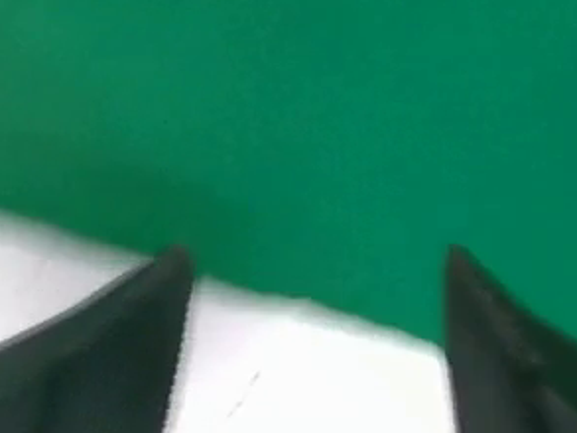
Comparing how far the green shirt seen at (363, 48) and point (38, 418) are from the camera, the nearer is point (38, 418).
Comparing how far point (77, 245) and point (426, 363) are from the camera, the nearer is point (77, 245).
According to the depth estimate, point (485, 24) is 37.8cm from the camera.
